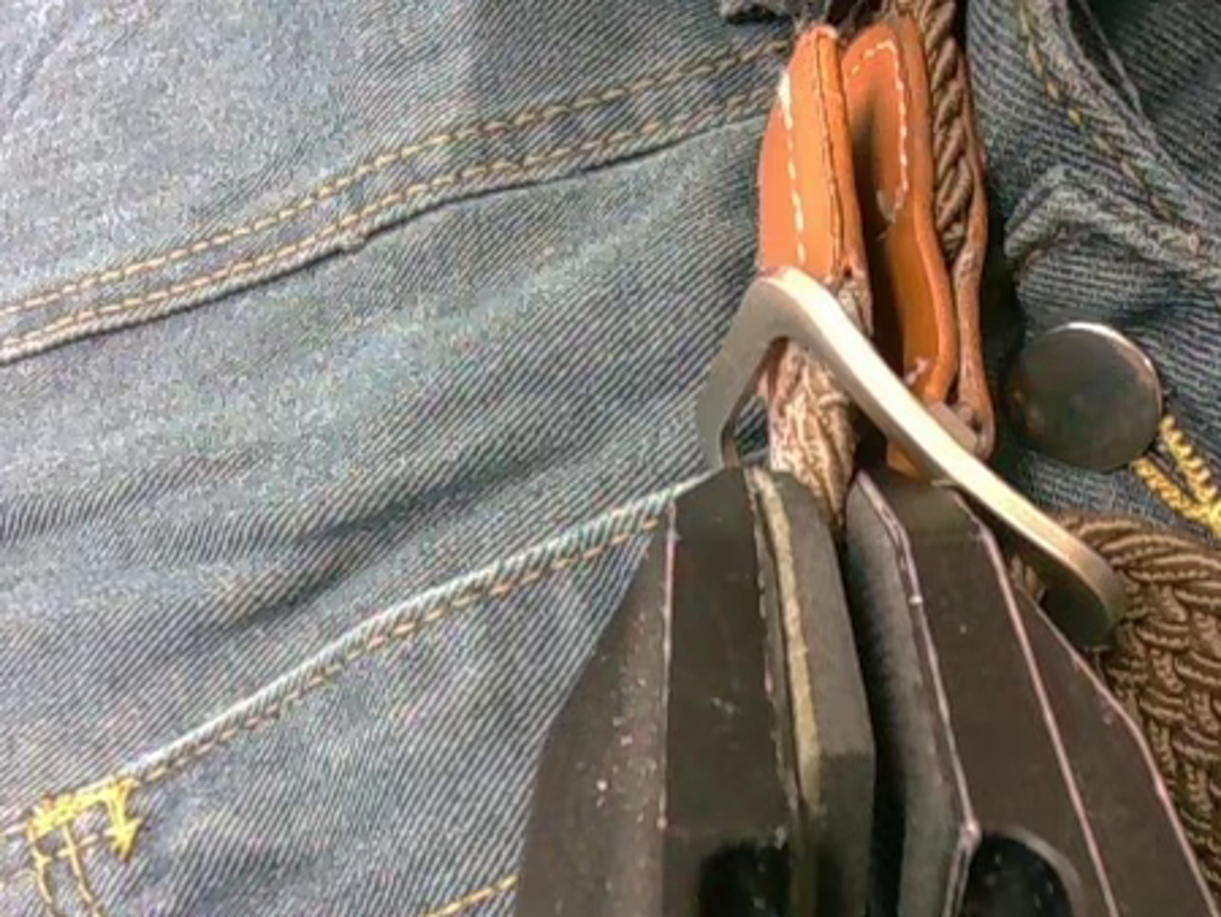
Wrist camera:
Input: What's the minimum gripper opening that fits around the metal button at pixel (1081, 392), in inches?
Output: 0.6 inches
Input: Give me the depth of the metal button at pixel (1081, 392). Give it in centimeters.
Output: 10.4 centimeters
